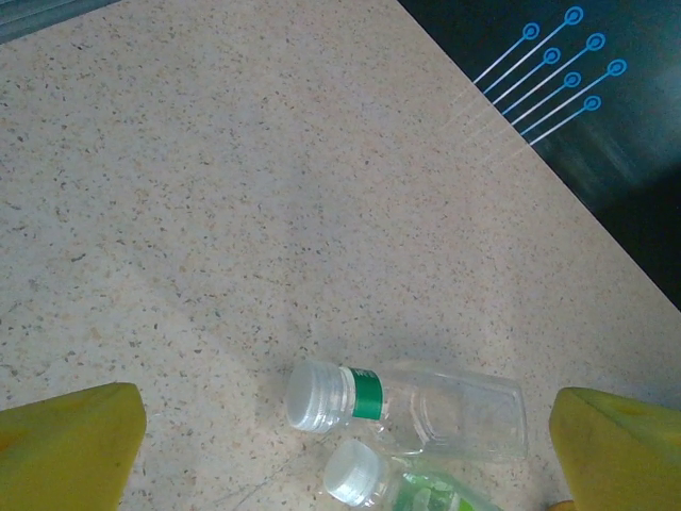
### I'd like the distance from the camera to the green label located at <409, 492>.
25.3 cm

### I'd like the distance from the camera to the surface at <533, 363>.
39.8 cm

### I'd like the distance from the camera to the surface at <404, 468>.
29.0 cm

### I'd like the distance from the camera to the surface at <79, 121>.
26.3 cm

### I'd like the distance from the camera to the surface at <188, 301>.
25.8 cm

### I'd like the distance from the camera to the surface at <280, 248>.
30.4 cm

